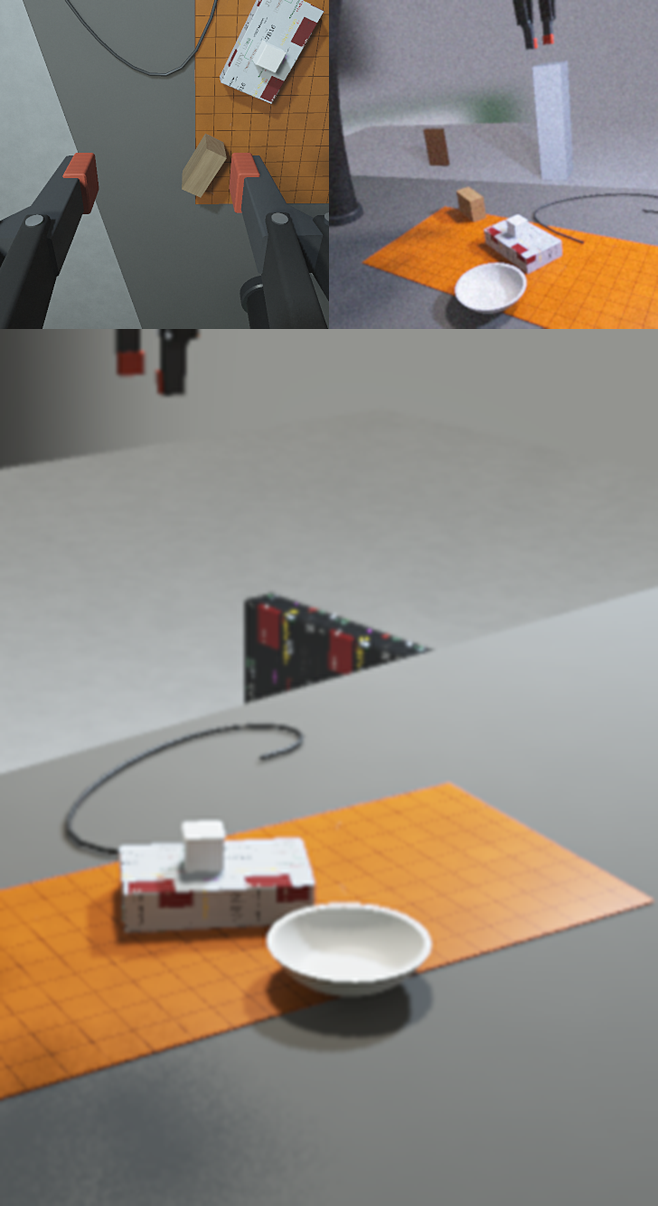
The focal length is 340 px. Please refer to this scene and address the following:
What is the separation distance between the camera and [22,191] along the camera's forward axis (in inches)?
66.26

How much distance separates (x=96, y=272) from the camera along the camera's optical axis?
1925 millimetres

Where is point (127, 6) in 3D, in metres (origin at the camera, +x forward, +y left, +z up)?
(0.411, 0.046, 0.196)

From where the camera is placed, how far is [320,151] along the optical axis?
491mm

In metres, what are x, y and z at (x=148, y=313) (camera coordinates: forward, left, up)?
(0.695, 0.029, -0.289)

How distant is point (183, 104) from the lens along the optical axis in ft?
1.54

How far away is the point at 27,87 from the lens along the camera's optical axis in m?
1.41

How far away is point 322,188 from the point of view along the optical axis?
1.718 feet

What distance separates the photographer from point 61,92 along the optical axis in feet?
1.56

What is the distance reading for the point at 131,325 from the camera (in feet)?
6.98

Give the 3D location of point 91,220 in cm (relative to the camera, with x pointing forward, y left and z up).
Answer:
(174.7, 35.8, -27.6)

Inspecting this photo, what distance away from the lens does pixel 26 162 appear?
1599 mm
